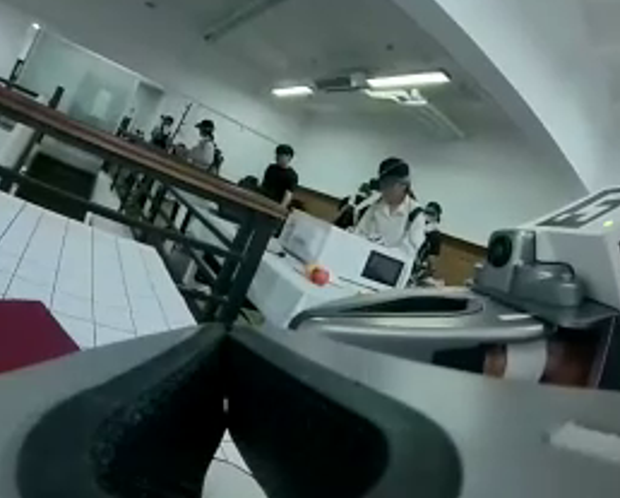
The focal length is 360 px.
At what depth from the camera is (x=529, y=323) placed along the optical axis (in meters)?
0.157

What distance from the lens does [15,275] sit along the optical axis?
453 mm

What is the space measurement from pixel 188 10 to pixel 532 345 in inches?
235.90

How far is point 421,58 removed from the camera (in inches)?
172.79

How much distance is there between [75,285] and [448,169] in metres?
5.076

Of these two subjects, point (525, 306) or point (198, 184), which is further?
point (198, 184)

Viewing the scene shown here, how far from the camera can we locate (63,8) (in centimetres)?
356.1

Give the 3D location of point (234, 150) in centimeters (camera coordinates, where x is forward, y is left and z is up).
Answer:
(517.1, 109.5, 144.3)

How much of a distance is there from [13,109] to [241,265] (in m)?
0.940

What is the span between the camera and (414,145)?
209.67 inches

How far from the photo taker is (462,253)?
467.4 centimetres

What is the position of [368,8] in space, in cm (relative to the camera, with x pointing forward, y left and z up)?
(362.6, -80.0, 266.4)

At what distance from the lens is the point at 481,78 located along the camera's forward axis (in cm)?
196.7

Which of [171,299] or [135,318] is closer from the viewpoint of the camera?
[135,318]

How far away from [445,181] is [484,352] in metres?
5.151

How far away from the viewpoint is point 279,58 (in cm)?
532.4

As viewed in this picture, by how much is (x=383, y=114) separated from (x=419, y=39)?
5.722ft

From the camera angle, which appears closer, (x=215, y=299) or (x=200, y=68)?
(x=215, y=299)

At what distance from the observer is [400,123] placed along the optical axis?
18.058 ft

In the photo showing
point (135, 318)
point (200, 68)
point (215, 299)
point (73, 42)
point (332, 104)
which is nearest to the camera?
point (135, 318)

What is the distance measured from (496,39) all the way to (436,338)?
2224 millimetres

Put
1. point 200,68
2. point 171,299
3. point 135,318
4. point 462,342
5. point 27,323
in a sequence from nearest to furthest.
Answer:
point 462,342 < point 27,323 < point 135,318 < point 171,299 < point 200,68

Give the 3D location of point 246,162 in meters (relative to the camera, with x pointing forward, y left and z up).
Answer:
(5.329, 0.936, 1.289)
